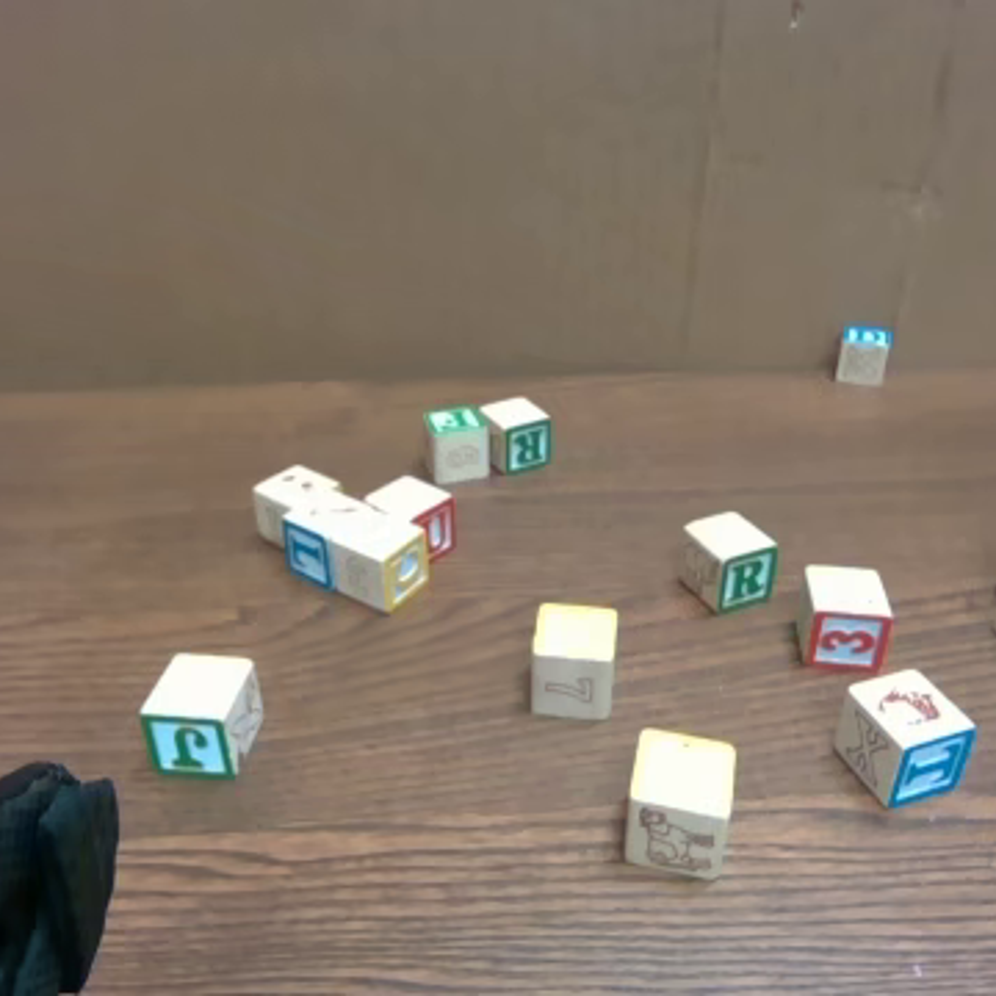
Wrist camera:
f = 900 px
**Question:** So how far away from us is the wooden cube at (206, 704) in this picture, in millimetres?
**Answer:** 303mm

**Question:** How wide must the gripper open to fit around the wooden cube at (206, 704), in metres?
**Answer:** 0.041m

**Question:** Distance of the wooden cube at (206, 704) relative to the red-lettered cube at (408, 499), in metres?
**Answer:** 0.145m

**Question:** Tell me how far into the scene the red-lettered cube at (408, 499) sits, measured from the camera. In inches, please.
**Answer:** 16.5in

